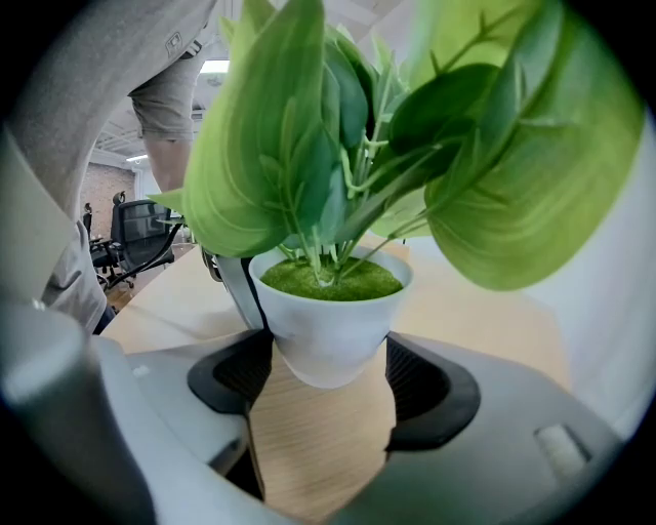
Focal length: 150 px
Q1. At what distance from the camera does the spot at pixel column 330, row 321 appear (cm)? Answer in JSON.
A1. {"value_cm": 7.6}

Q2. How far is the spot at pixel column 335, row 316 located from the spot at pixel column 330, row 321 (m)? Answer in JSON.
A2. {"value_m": 0.005}

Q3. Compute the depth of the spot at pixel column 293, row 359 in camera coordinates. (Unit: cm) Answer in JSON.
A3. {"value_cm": 10.1}

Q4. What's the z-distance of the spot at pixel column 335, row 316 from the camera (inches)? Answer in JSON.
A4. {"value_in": 2.9}

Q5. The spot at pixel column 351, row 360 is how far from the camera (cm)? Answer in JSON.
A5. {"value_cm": 9.6}

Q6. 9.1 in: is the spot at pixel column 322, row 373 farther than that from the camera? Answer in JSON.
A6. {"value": false}

